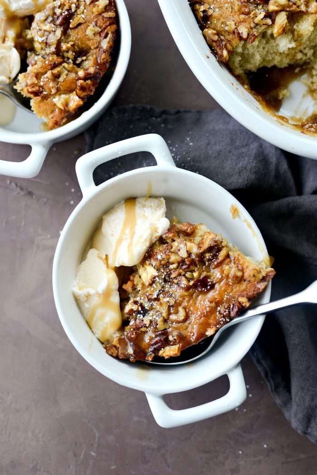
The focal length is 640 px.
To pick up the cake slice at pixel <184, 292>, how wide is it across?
around 6.5 centimeters
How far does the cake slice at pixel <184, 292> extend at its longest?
around 10.2 centimeters
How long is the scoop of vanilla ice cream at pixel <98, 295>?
around 5.8 centimeters
